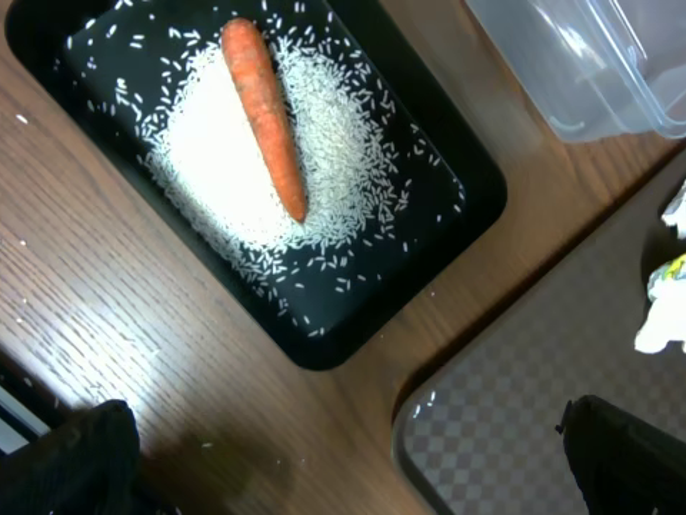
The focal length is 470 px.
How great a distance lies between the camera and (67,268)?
0.290 m

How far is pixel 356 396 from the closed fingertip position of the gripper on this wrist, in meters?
0.251

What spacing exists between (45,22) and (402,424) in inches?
13.54

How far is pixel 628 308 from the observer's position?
386 millimetres

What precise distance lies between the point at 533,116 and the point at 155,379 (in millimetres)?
337

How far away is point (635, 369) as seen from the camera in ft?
1.282

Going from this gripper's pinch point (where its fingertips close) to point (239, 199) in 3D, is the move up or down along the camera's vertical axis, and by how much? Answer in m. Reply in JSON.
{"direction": "up", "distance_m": 0.072}

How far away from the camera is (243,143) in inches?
12.08

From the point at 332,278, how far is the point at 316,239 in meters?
0.029

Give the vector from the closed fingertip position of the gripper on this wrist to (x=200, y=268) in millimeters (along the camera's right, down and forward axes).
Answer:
(-94, -27, 213)

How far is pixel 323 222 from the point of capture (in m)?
0.323

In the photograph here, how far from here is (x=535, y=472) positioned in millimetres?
373

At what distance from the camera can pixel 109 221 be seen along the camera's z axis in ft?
0.964

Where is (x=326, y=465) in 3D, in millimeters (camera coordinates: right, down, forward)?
(-12, 151, 335)

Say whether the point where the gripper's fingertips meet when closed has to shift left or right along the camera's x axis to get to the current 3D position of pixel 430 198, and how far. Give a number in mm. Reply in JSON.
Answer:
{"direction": "right", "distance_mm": 64}

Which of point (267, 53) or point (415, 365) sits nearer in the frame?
point (267, 53)

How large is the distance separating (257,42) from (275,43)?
28 mm

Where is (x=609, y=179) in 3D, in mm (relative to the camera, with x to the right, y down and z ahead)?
(220, -64, 379)

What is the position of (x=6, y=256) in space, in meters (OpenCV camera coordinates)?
(-0.205, 0.000, 0.282)

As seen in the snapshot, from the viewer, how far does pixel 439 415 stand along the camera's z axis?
13.79 inches

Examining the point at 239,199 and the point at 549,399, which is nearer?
the point at 239,199

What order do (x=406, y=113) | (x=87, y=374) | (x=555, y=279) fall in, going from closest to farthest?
1. (x=87, y=374)
2. (x=406, y=113)
3. (x=555, y=279)

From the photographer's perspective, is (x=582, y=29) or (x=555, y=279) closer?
(x=582, y=29)

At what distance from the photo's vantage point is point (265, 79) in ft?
0.938

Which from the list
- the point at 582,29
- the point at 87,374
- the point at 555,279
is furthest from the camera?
the point at 555,279

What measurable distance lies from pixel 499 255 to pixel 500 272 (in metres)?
0.013

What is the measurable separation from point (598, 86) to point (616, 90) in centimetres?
1.4
